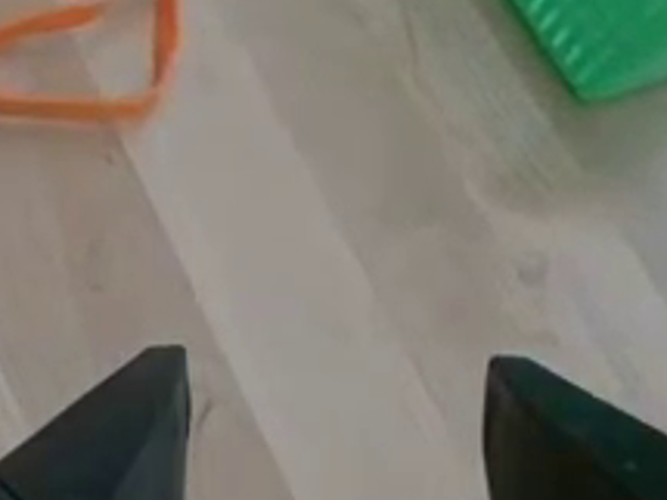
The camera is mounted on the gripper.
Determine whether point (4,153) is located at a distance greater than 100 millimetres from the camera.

Yes.

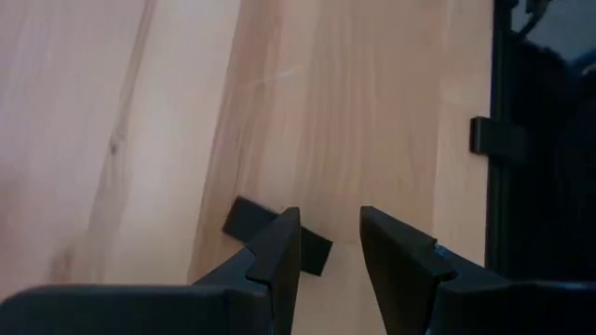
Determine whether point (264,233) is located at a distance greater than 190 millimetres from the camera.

No.

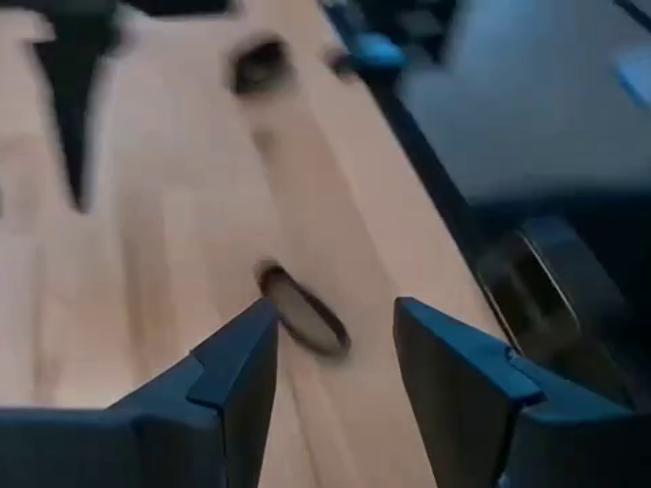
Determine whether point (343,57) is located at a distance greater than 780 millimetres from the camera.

No.

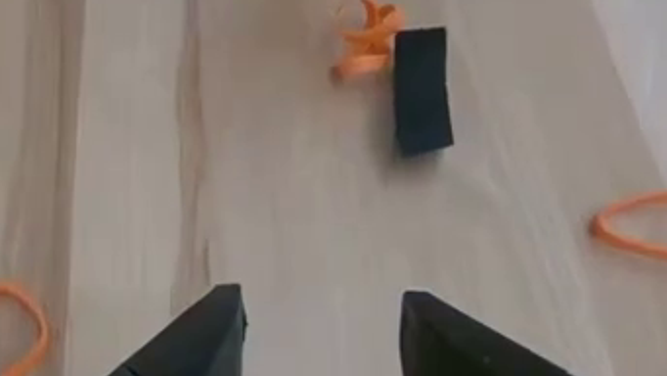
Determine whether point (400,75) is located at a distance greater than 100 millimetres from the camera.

Yes.

